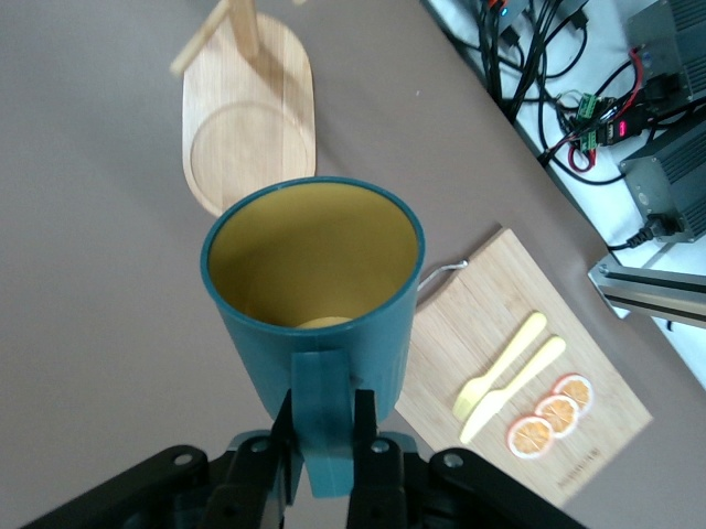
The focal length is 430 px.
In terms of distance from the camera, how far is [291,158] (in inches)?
17.93

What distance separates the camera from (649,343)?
558mm

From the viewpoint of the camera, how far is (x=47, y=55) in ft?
1.371

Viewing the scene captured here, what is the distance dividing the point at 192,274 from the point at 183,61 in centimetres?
22.1

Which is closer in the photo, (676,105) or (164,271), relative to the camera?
(164,271)

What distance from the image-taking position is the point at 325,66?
0.463 m

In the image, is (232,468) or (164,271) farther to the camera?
(164,271)

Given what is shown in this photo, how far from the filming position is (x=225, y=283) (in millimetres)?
164

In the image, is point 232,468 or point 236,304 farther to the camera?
point 236,304

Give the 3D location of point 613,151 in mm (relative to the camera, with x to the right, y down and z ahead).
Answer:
(327, -150, 538)

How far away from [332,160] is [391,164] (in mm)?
67

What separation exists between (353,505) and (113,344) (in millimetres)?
449

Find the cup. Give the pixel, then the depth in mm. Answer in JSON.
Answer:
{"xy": [314, 299], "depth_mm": 228}

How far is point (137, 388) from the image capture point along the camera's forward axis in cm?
46.1

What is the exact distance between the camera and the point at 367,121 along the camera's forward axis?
476 millimetres

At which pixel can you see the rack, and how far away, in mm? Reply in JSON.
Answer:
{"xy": [248, 144], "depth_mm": 447}

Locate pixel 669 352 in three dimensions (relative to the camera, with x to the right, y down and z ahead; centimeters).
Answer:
(41.6, 11.0, 56.4)

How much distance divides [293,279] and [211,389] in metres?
0.321

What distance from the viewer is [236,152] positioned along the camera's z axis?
0.446m
